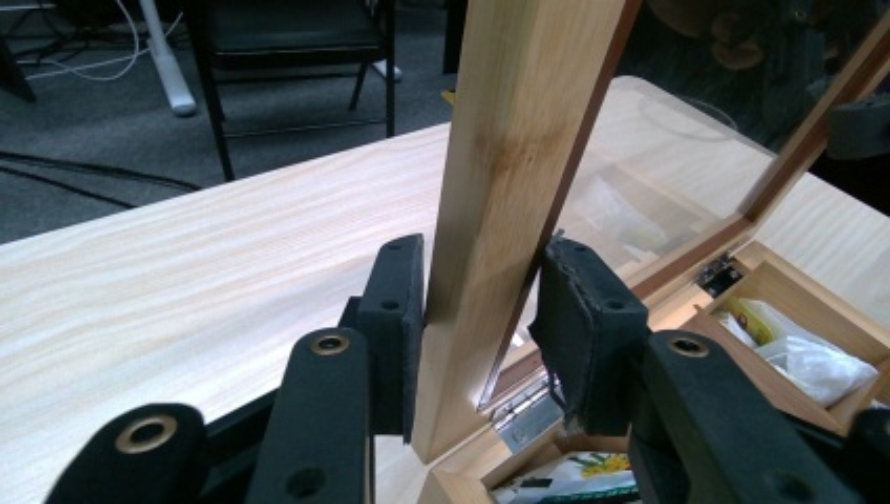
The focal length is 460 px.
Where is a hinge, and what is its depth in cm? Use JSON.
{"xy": [527, 414], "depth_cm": 16.8}
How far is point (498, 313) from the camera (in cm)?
10.2
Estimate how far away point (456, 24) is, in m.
1.376
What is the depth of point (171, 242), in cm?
29.4
